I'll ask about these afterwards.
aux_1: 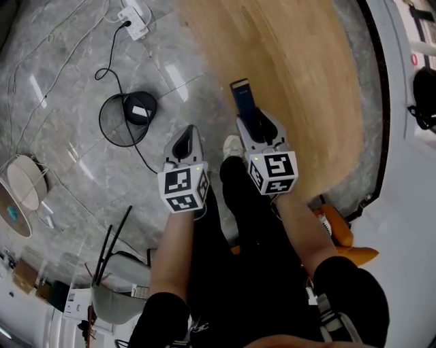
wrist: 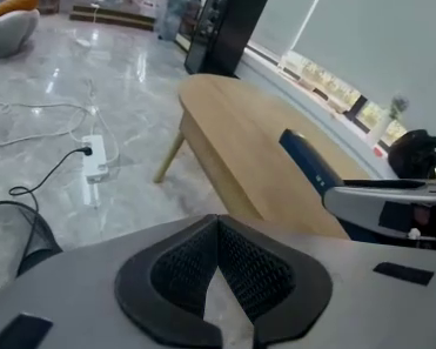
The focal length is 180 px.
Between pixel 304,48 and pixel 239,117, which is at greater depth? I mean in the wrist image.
pixel 304,48
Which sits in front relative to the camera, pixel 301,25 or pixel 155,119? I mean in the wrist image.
pixel 155,119
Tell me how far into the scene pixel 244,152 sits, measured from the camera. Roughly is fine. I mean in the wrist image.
about 32 centimeters
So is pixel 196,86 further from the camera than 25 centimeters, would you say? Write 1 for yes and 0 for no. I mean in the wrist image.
1
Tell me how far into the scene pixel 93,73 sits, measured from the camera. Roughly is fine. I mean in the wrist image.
about 98 centimeters
